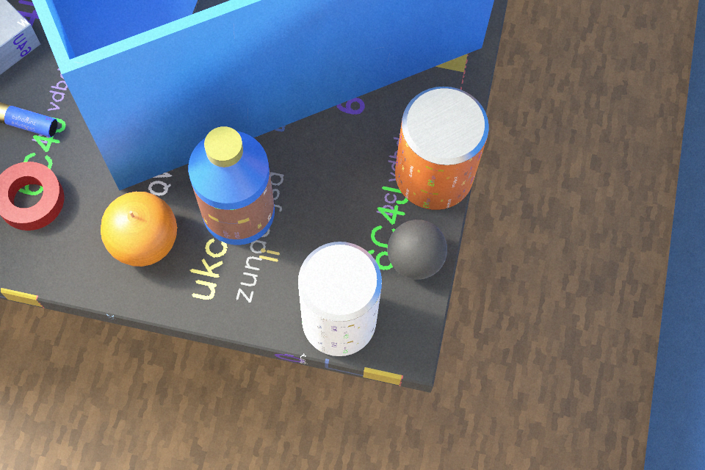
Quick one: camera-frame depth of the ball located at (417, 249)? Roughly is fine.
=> 90cm
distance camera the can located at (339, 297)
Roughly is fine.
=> 81cm
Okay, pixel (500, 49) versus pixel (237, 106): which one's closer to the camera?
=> Pixel (237, 106)
